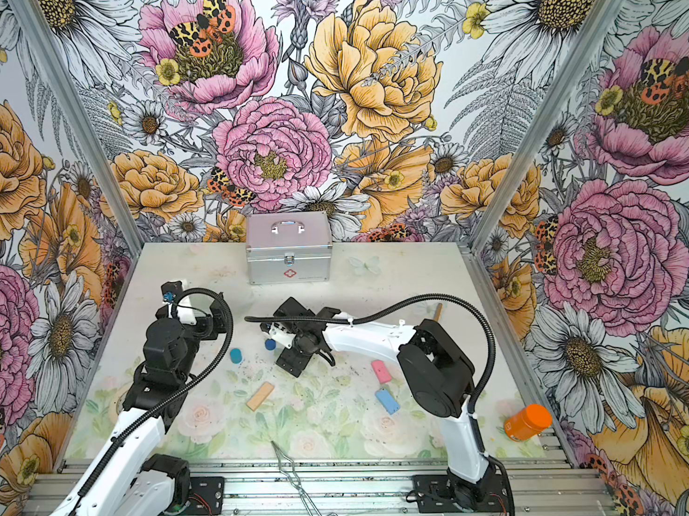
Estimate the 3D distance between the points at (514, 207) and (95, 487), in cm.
121.0
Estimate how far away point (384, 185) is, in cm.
109.3
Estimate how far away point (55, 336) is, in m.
0.832
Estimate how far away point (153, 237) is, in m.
1.245
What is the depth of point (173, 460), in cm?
68.2
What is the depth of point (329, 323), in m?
0.688
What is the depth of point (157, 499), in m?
0.596
